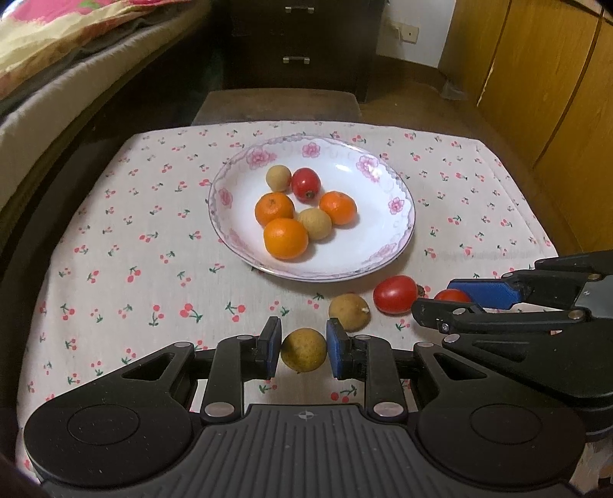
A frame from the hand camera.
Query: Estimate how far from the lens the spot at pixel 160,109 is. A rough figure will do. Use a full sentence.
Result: From the lens, the spot at pixel 160,109 is about 47 centimeters away.
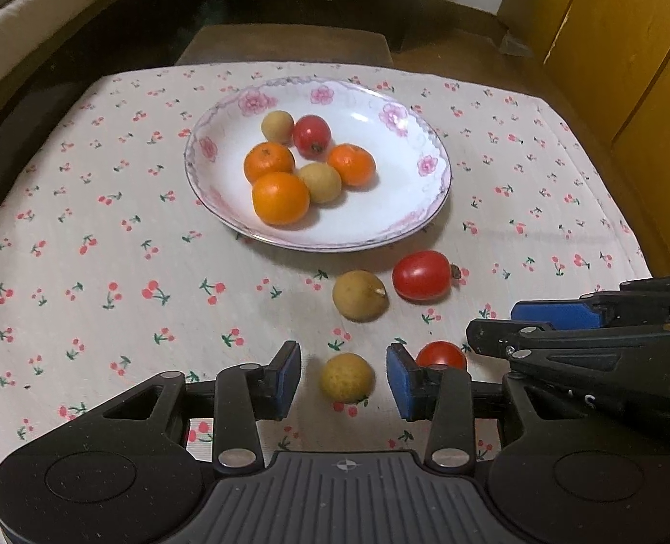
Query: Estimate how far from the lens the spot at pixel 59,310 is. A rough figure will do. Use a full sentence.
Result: From the lens, the spot at pixel 59,310 is about 18 centimeters away.
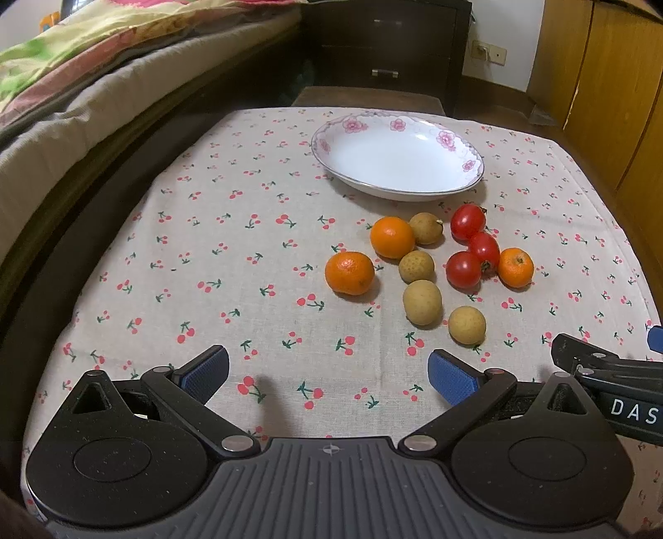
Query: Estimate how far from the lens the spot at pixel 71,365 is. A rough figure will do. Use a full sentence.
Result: From the lens, the spot at pixel 71,365 is about 17 centimeters away.
